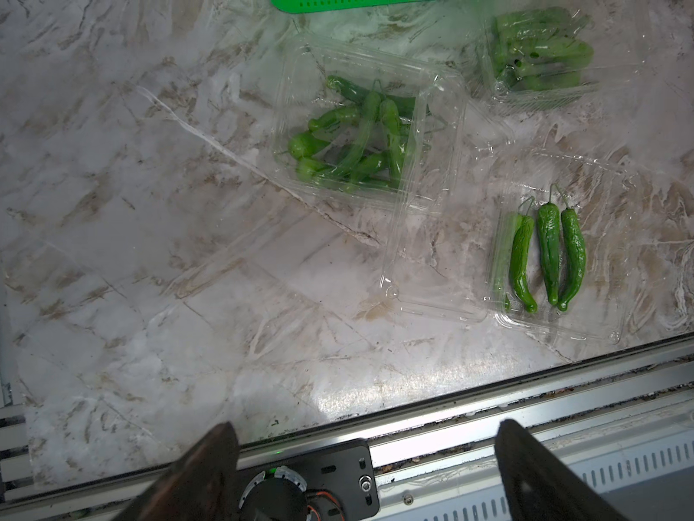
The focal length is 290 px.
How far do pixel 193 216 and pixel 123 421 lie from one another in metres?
0.202

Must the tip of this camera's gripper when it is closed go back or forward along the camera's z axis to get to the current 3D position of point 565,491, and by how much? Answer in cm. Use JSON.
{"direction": "back", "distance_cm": 3.4}

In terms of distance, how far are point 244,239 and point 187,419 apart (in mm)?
178

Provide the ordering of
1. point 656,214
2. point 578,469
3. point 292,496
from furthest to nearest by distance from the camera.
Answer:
point 656,214 > point 578,469 > point 292,496

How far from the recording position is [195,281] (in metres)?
0.313

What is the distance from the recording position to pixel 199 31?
0.330 m

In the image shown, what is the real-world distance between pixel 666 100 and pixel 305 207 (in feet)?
1.516

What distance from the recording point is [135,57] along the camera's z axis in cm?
32.7

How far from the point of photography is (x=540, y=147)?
0.331 m

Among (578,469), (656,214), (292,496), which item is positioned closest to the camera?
(292,496)

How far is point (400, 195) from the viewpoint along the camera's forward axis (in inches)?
12.71

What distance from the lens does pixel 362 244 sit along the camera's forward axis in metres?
0.319

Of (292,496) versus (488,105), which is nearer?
(292,496)

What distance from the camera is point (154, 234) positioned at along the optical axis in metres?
0.316

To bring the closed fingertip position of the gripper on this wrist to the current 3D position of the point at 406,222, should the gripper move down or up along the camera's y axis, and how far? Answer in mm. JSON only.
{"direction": "up", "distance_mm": 92}

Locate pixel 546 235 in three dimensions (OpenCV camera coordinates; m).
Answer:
(0.221, -0.026, 0.305)

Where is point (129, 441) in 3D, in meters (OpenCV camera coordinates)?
(-0.213, 0.168, 0.302)

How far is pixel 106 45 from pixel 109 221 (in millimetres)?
171

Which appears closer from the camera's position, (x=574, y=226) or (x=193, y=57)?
(x=574, y=226)

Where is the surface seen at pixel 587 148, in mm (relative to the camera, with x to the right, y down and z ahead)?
(290, -125, 332)

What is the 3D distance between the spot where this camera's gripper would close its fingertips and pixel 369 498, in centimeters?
26.5

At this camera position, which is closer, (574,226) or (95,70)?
(574,226)

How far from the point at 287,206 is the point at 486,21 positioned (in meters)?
0.309

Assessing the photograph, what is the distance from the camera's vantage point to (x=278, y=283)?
1.031 ft

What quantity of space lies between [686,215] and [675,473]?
28.8 cm

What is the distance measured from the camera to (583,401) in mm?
311

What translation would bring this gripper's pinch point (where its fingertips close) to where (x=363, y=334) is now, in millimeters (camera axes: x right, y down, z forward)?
(12, 23, 219)
